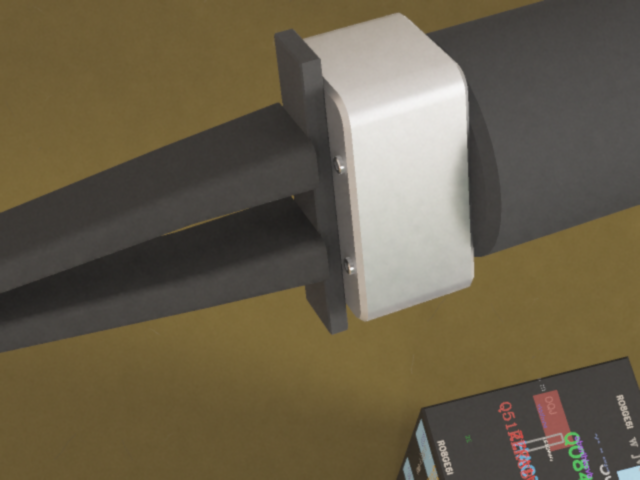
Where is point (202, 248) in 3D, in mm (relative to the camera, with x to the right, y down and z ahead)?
(-33, 2, 398)

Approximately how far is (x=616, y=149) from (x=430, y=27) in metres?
0.243

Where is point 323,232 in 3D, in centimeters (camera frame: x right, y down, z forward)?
(0.1, -0.2, 39.9)

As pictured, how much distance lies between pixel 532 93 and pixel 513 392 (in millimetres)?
96

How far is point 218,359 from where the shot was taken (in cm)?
57.0

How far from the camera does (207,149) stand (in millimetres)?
384

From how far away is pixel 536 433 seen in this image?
1.392ft

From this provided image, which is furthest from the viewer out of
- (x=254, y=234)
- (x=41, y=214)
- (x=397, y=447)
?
(x=397, y=447)

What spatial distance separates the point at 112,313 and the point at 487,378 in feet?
0.745

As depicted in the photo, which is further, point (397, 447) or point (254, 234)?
point (397, 447)

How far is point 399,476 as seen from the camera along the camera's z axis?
0.521 m

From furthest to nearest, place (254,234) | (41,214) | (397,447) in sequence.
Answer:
(397,447)
(254,234)
(41,214)

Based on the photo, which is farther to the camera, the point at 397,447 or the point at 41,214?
the point at 397,447

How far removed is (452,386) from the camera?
568mm

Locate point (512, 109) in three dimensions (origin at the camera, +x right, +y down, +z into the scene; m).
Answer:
(0.052, -0.035, 0.384)

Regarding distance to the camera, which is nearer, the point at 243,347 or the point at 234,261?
the point at 234,261

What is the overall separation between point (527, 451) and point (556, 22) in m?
0.126

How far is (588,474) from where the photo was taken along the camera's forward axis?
1.378 ft

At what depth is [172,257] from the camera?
0.395m

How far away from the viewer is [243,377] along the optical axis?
56.8cm

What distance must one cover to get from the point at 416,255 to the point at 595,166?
5.6 centimetres

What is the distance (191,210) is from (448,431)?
0.109 m

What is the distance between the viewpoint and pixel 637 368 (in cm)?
57.2
